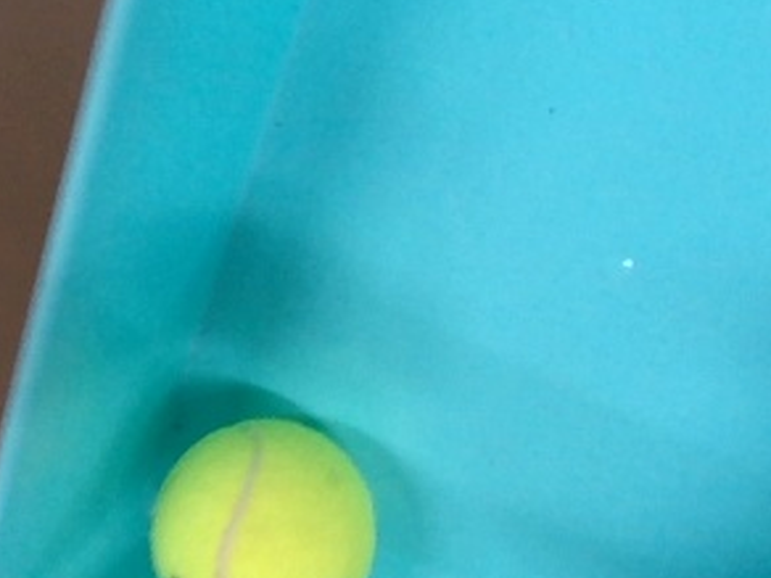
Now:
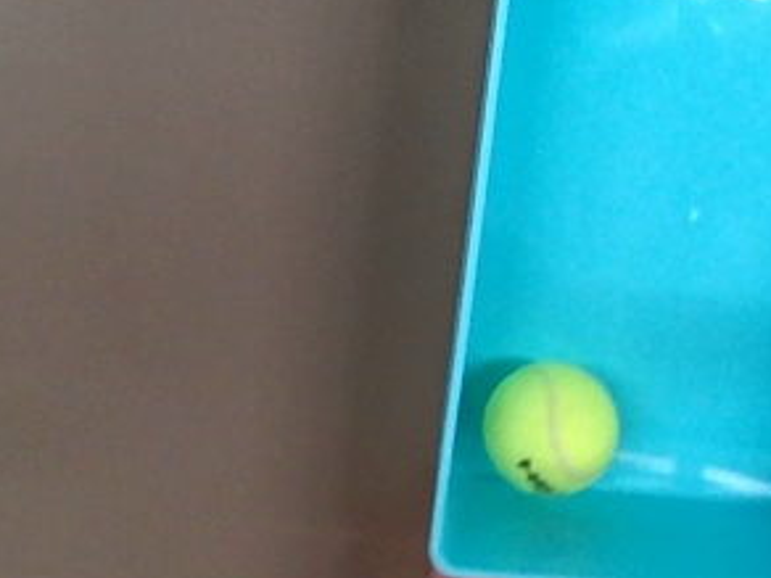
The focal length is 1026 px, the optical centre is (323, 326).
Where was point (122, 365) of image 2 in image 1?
out of view
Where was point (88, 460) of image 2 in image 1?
out of view
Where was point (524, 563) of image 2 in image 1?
out of view
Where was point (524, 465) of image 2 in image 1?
out of view
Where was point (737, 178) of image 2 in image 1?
[733, 225]
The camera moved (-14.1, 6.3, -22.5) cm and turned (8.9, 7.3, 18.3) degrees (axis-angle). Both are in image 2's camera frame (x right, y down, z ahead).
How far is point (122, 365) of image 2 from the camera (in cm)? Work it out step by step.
Match in image 1: out of view, so can't triangulate
Depth ≈ 54.6 cm
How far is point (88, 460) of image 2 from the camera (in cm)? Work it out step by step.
Match in image 1: out of view, so can't triangulate
Depth ≈ 56.0 cm
